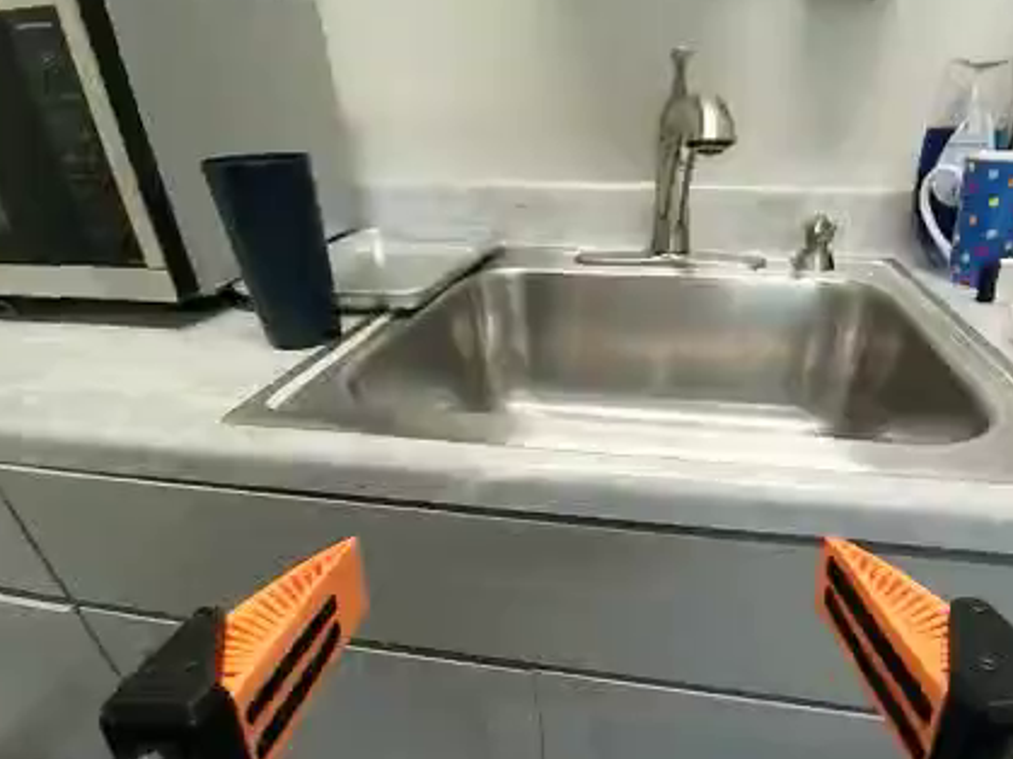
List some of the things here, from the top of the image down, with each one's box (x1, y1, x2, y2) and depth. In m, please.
- metal faucet: [650, 46, 737, 259], 0.541 m
- dark blue cup: [203, 152, 341, 350], 0.483 m
- metal faucet: [791, 213, 839, 273], 0.745 m

